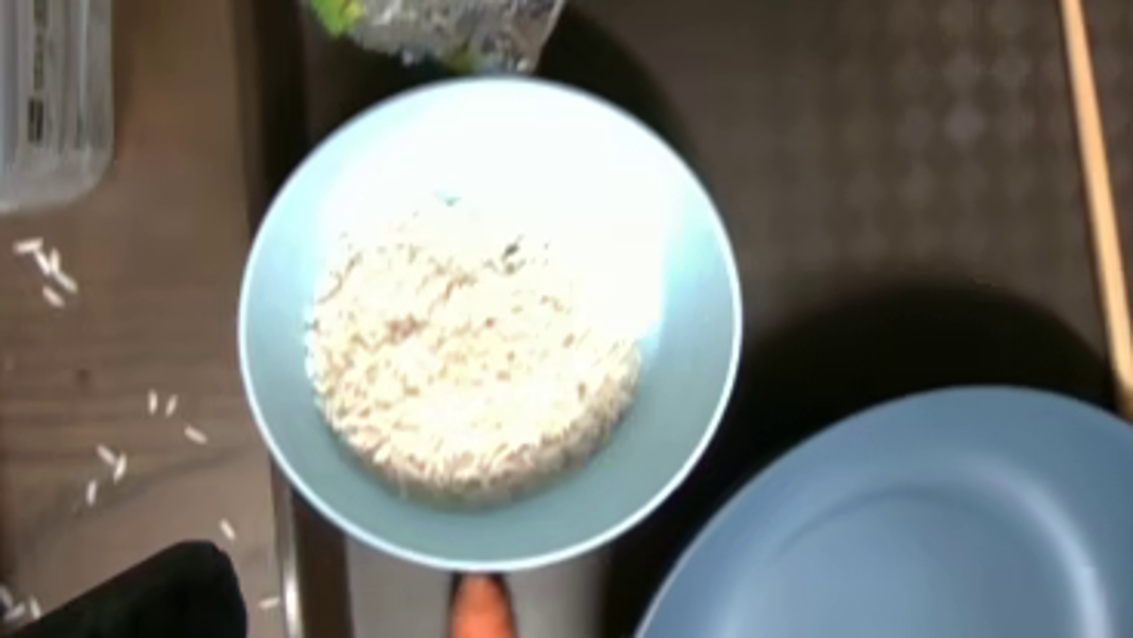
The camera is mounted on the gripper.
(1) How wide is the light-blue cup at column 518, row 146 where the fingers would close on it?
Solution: Roughly 0.119 m
